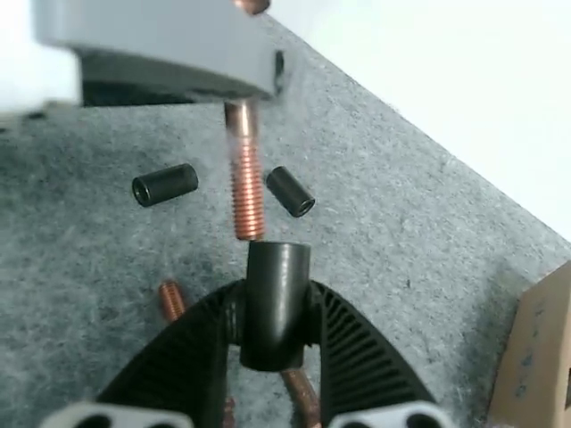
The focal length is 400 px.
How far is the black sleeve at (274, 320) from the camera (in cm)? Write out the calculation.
True size ≈ 3.6 cm
Endpoints: (269, 371), (282, 242)
Size in pixels = √((282 - 269)² + (371 - 242)²) = 130 px
Depth = focal length × true size / size in pixels = 400 × 3.6 / 130 = 11.1 cm
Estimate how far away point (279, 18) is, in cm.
49.2
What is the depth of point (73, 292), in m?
0.184
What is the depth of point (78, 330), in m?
0.174
